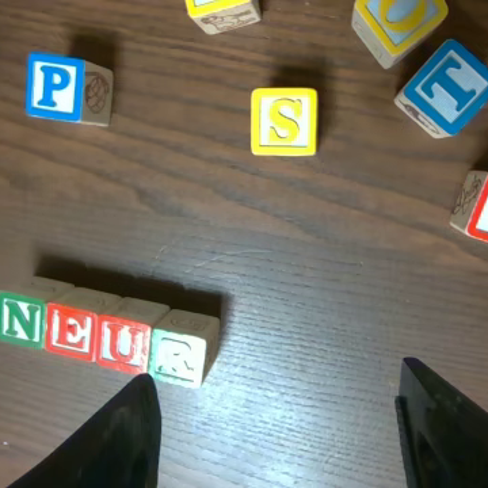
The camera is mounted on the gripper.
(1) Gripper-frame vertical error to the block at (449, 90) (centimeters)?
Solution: Up: 5 cm.
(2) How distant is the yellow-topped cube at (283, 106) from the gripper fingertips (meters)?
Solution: About 0.14 m.
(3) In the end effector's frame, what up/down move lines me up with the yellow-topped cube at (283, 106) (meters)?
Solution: Up: 0.04 m.
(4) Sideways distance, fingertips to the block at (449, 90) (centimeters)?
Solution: Right: 8 cm.
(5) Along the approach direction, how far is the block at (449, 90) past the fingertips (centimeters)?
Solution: About 13 cm.
